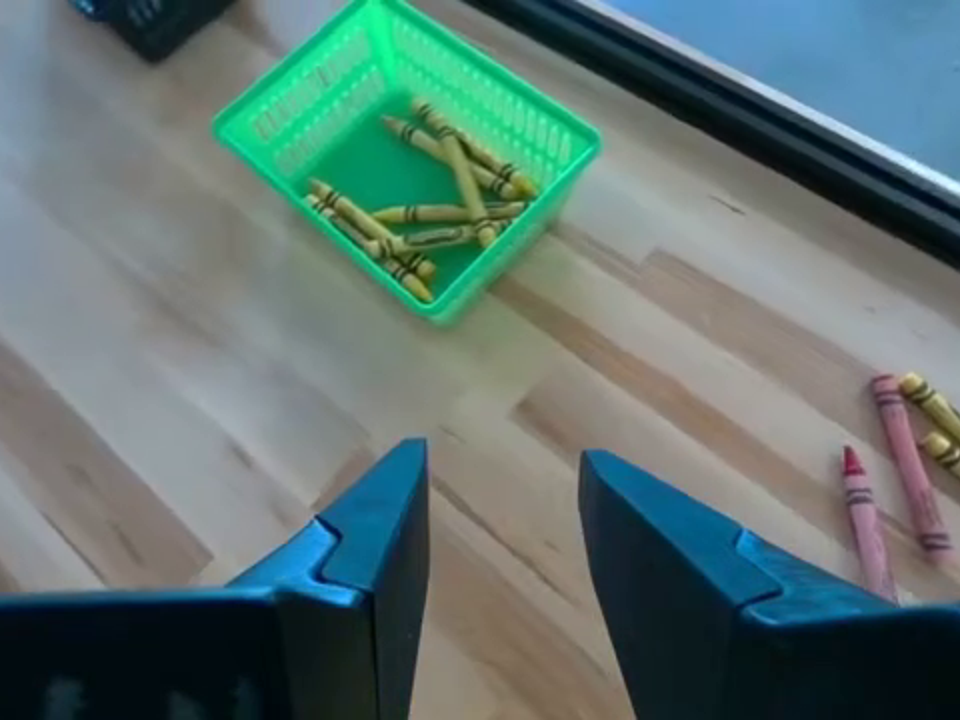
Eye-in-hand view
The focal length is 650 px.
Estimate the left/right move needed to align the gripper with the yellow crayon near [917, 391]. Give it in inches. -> 7.3 inches right.
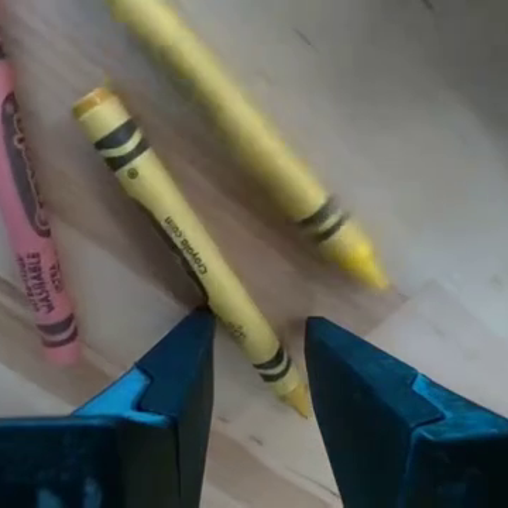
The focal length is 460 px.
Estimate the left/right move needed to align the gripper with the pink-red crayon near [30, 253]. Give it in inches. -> 2.0 inches left.
